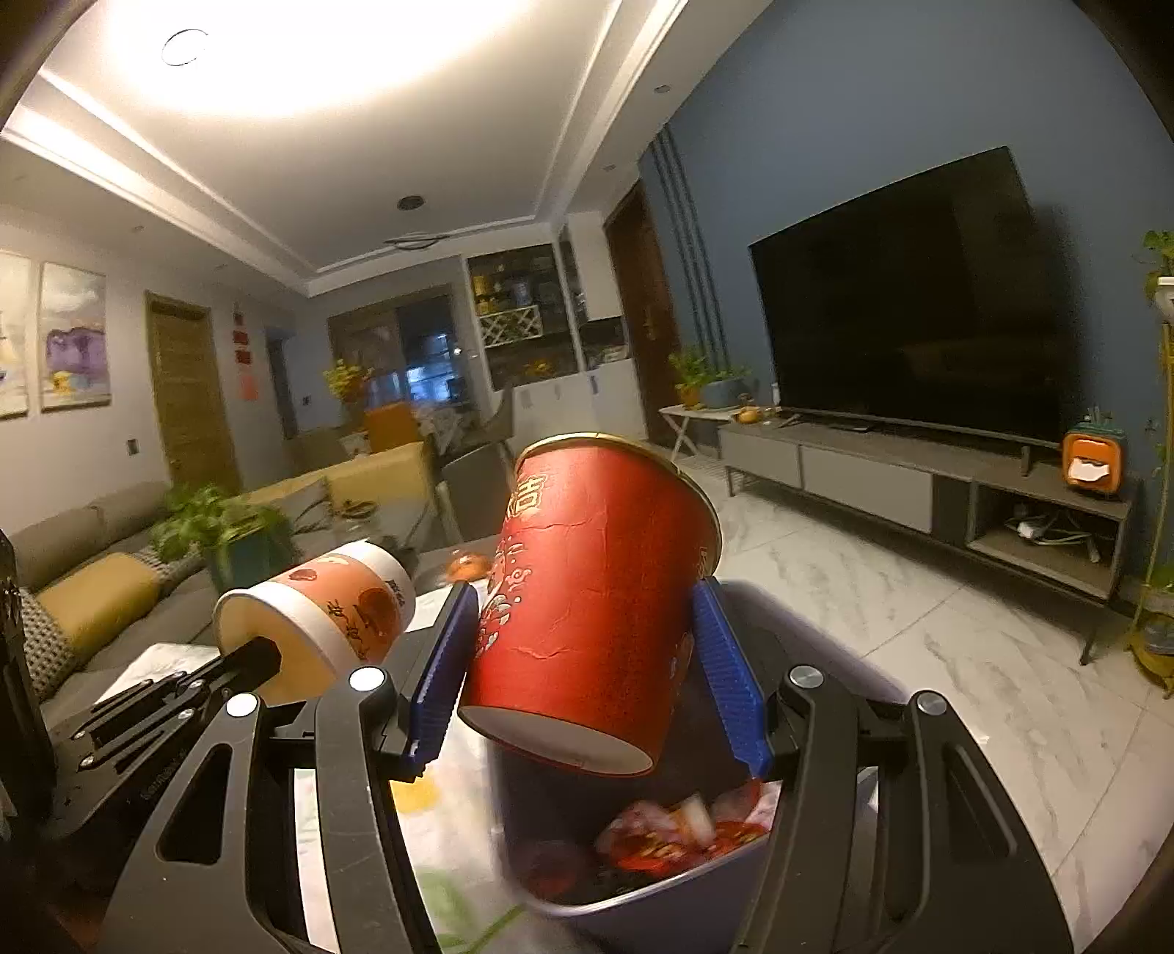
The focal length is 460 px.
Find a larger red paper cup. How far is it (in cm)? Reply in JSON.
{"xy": [585, 641], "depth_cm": 9.1}
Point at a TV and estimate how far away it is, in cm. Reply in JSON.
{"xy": [910, 303], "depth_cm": 114.2}
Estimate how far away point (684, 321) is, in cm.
313.3
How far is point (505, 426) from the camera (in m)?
3.830
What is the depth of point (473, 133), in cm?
237.5
